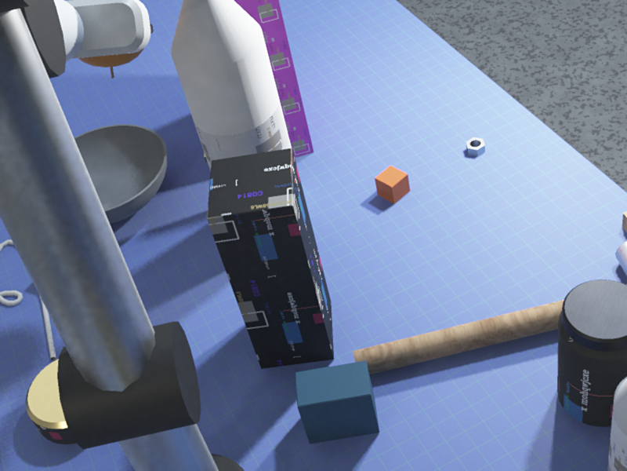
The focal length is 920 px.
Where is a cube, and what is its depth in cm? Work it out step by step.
Location: (392, 184)
Opposite edges: (379, 195), (405, 173)
Size in the image = sqrt((405 - 379)^2 + (195 - 173)^2) = 34 px
Physical size ≈ 3.8 cm
Depth = focal length * physical size / size in the image = 920 * 3.8 / 34 = 102.8 cm
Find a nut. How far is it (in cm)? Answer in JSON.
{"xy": [478, 146], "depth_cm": 104.8}
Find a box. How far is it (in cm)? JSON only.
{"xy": [271, 257], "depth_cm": 77.3}
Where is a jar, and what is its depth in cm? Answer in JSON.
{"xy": [592, 350], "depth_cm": 70.8}
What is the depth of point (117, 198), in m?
1.09
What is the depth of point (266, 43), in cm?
98.2
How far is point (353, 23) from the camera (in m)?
1.27
